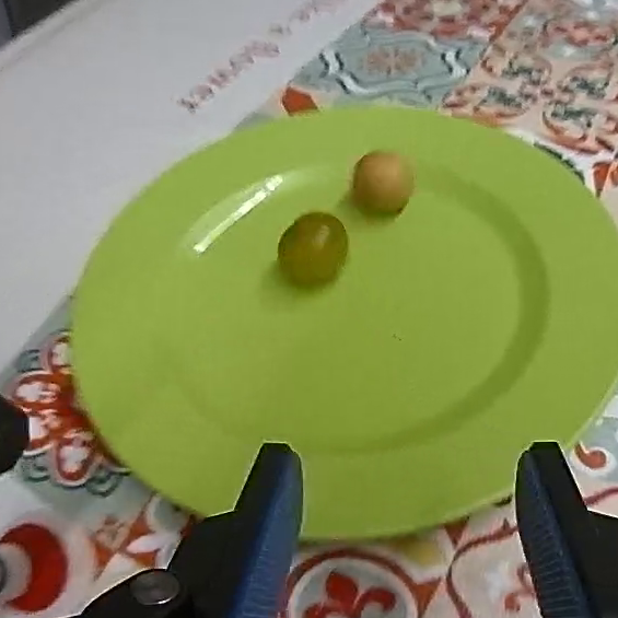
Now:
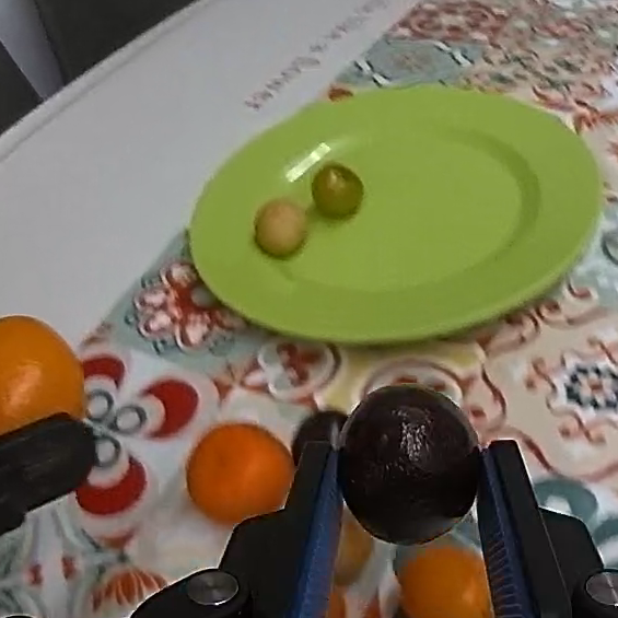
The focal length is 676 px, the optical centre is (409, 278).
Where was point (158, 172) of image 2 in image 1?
[61, 191]
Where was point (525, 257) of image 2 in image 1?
[526, 401]
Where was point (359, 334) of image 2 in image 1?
hidden
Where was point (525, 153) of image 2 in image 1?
[531, 225]
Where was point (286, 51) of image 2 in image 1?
[240, 32]
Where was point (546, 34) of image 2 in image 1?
[561, 39]
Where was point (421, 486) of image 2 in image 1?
moved
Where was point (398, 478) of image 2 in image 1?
moved
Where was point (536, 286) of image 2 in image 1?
hidden
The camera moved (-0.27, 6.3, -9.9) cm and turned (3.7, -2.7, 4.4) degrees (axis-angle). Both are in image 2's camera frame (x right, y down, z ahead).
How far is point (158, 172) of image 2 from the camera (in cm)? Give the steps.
Match in image 1: (61, 191)
Lens distortion: too large to triangulate
Depth ≈ 44.7 cm
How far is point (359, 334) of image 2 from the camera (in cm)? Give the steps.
Match in image 1: hidden, so can't triangulate
Depth ≈ 28.2 cm
